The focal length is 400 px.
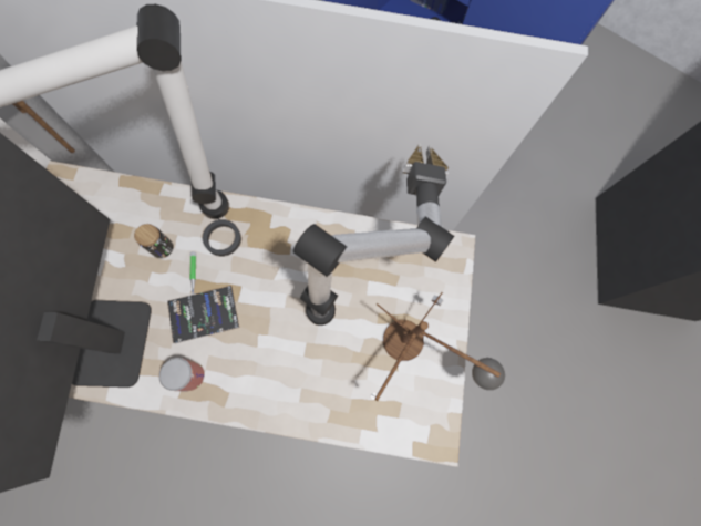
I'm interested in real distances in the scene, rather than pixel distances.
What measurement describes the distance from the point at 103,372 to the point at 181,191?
530 millimetres

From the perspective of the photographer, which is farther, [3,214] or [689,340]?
[689,340]

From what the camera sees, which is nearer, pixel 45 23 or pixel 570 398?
pixel 45 23

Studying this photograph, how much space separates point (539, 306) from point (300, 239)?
5.485 ft

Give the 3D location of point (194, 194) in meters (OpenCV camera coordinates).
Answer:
(-0.397, -0.174, 1.012)

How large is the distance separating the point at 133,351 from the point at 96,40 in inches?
28.27

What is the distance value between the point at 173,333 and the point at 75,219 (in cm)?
35.4

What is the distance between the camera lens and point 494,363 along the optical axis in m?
0.816

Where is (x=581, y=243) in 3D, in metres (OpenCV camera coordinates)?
(1.187, -0.102, 2.057)

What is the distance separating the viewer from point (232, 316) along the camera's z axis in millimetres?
1055

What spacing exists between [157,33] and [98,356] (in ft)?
2.619

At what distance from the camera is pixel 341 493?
1.654 meters

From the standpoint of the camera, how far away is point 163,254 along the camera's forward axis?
1077 millimetres

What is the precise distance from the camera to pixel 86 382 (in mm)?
990

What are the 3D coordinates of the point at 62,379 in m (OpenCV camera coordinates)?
(-0.606, 0.245, 0.838)

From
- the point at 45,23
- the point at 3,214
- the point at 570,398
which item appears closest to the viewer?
the point at 3,214

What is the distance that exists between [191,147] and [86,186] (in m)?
0.534

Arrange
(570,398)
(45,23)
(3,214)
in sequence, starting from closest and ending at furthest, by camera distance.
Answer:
(3,214)
(45,23)
(570,398)

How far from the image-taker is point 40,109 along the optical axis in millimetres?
2140

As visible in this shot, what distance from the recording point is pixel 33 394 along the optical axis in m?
0.758

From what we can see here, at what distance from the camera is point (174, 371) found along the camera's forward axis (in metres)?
0.913

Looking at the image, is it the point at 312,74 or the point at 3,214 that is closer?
the point at 3,214

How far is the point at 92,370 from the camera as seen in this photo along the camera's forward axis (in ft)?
3.277
